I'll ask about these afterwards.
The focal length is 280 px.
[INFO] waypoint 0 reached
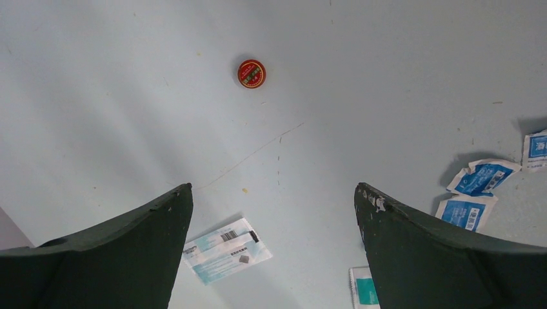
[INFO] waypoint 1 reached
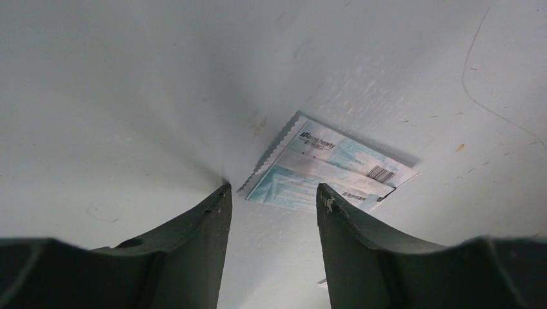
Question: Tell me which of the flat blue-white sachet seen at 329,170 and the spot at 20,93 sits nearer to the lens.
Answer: The spot at 20,93

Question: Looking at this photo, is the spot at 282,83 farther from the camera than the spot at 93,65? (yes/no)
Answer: Yes

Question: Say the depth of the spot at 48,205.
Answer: 12.7 centimeters

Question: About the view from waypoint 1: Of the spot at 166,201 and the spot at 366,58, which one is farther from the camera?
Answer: The spot at 166,201

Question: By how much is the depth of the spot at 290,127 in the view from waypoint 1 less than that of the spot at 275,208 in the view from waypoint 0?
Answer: 16.9 centimeters

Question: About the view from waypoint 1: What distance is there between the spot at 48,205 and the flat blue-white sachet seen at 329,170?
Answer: 14.1 centimeters

